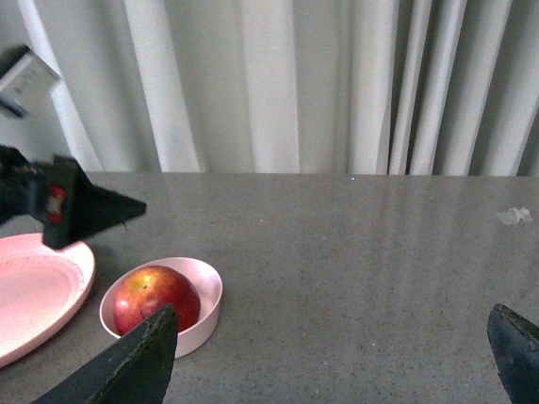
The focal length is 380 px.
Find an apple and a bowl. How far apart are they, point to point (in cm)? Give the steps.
Apple: at (154, 286), depth ≈ 35.3 cm
Bowl: at (204, 277), depth ≈ 42.9 cm
Offset across the image ≈ 2.8 cm
Depth offset = 42.9 - 35.3 = 7.6 cm
Distance = √(offset across the image² + depth offset²) = √(2.8² + 7.6²) = 8.1 cm
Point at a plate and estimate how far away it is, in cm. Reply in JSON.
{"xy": [44, 282], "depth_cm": 46.3}
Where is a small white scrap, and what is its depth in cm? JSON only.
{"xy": [514, 216], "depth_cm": 60.4}
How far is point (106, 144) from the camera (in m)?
0.73
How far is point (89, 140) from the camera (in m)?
0.72
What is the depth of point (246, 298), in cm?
44.0
